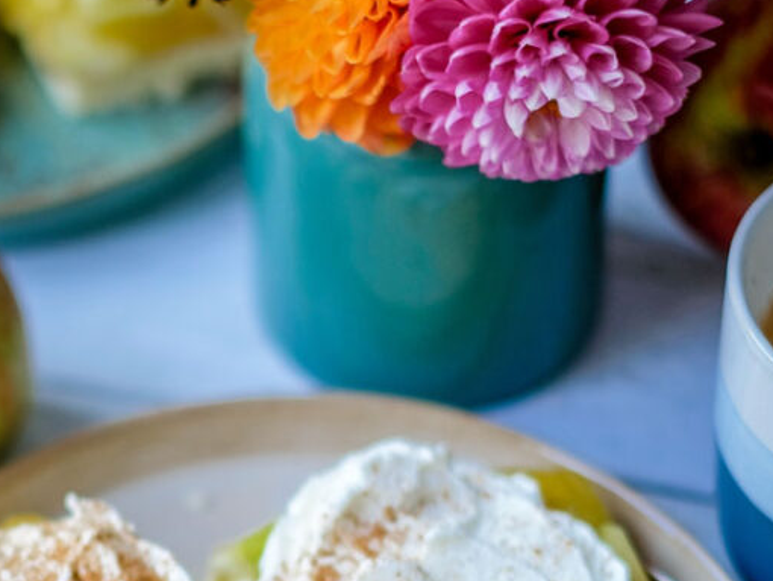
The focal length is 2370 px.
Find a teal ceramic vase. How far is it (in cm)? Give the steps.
Position in the image: (417, 263)
Opposite edges: (255, 207), (591, 322)
Size in pixels = sqrt((591 - 255)^2 + (322 - 207)^2) = 355 px
Real size: about 10.9 cm
Distance = focal length * real size / size in pixels = 2370 * 10.9 / 355 = 72.8 cm
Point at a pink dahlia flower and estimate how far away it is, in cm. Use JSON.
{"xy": [550, 34], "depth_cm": 59.3}
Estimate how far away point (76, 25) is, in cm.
82.9
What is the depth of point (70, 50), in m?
0.83
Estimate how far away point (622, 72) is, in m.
0.59
